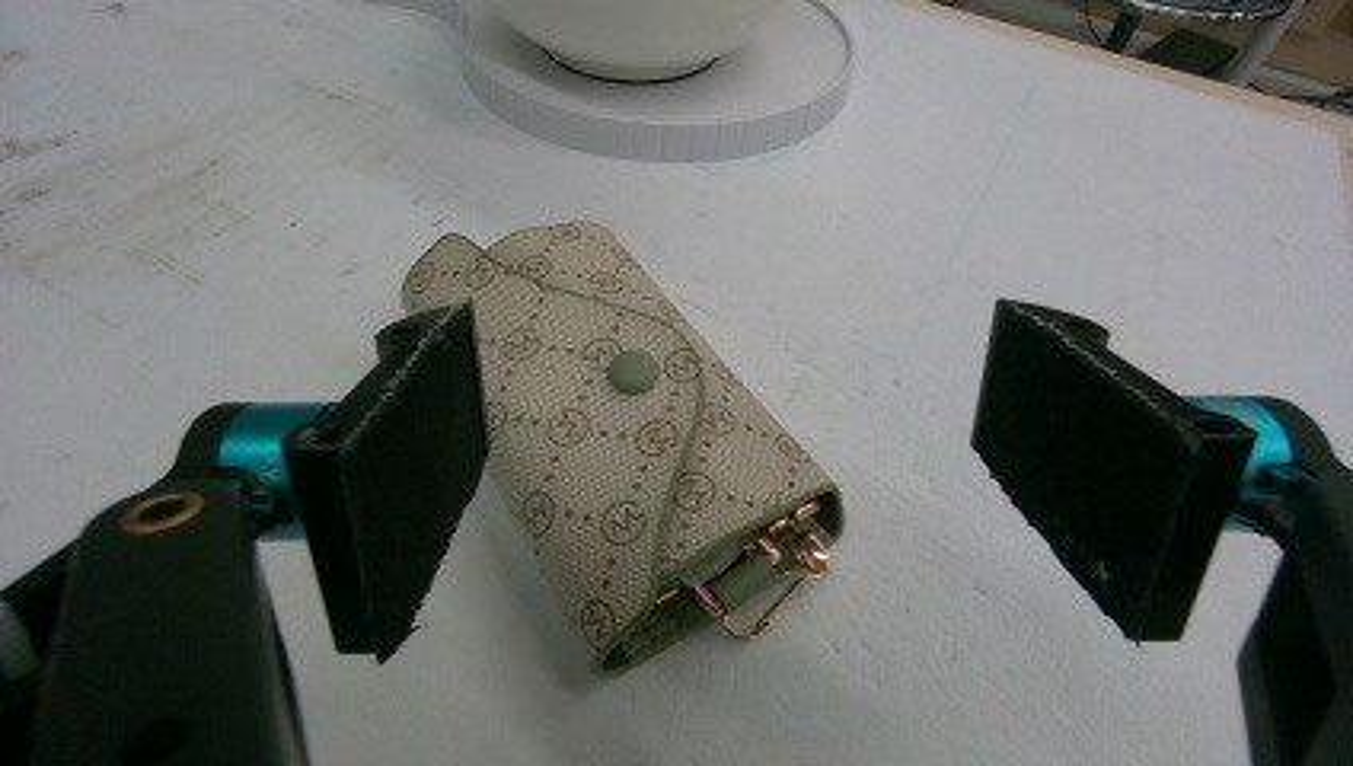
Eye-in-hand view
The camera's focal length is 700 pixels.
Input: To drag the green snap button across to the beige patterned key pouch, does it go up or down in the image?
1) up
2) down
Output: 2) down
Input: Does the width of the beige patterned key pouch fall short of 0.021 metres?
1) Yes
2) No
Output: 2) No
